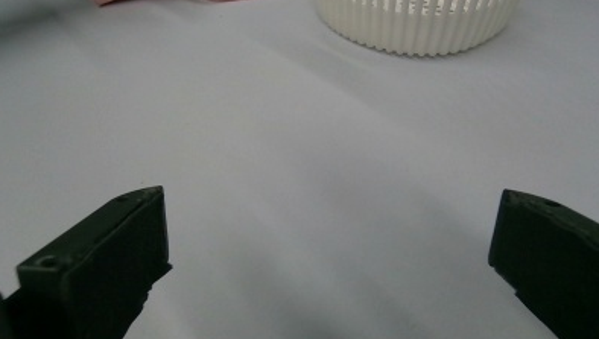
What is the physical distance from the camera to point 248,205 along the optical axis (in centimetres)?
16.9

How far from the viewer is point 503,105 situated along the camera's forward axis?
19.2 cm

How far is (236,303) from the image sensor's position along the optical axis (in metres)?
0.139

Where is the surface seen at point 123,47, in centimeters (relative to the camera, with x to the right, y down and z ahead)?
(-15.3, -10.6, 28.4)

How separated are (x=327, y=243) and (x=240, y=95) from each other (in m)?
0.124

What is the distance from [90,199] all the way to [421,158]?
0.603 ft

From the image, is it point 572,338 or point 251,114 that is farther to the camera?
point 251,114

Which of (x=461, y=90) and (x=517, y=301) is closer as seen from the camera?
(x=517, y=301)

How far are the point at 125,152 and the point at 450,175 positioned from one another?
18.9 cm

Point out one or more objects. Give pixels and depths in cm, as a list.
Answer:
- basket (417,14): 20.2 cm

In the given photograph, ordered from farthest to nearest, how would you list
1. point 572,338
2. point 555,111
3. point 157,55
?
point 157,55 → point 555,111 → point 572,338

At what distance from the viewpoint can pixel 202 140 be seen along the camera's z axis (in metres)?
0.202

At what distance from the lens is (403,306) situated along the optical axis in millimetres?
131

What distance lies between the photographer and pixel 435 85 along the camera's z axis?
208 millimetres

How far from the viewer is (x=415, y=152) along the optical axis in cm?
17.8

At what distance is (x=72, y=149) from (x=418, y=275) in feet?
0.716

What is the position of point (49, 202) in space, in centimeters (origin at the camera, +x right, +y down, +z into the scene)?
(-14.3, 1.9, 18.6)

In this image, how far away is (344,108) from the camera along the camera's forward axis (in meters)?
0.205
